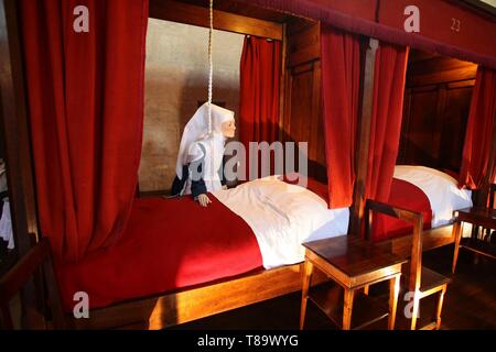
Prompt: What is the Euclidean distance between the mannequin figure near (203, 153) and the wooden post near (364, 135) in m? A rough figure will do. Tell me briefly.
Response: approx 1.2 meters

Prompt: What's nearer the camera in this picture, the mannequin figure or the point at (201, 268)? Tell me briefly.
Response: Should be the point at (201, 268).

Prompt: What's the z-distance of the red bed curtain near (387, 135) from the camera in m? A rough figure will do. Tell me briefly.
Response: That's 2.2 meters.

